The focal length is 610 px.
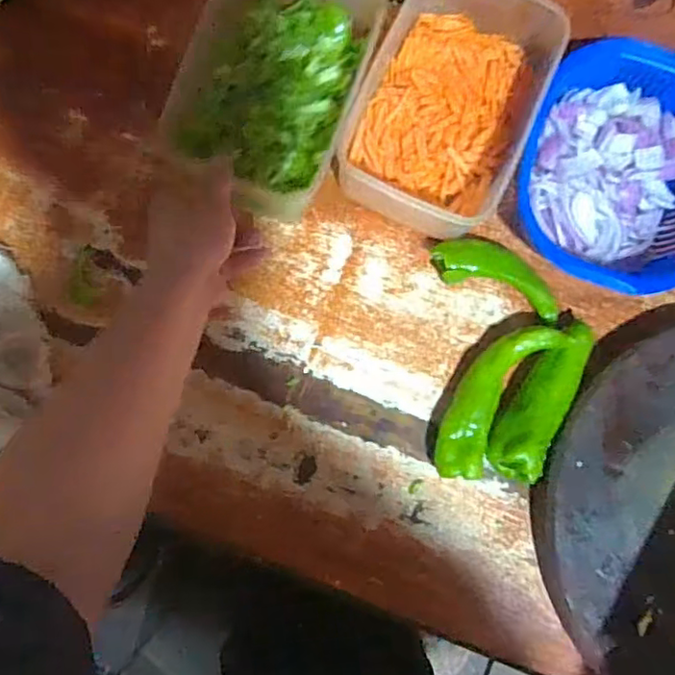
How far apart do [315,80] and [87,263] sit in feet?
0.883

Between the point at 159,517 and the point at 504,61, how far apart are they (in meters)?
0.523

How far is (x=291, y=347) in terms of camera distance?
56.1 cm

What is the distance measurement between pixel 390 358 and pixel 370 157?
190mm

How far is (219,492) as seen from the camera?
0.507 meters

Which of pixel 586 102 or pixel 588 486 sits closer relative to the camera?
pixel 588 486

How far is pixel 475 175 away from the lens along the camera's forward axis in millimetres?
579

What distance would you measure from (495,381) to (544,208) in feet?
0.561

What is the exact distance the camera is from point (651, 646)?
19.72 inches

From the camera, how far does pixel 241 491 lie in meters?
0.516

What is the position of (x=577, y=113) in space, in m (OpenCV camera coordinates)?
(0.226, -0.211, 0.587)

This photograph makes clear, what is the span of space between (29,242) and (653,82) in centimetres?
59.3

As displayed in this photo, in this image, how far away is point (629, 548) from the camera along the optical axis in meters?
0.517

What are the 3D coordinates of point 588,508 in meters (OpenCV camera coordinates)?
(0.210, 0.143, 0.519)

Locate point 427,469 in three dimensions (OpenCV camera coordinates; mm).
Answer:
(80, 118, 548)

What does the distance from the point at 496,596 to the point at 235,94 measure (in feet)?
1.649

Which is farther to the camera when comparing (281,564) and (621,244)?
(621,244)

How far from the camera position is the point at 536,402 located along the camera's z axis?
53.1cm

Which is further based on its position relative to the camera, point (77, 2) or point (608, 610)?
point (77, 2)

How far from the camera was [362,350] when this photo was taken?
0.562 m

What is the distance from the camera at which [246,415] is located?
0.537 m
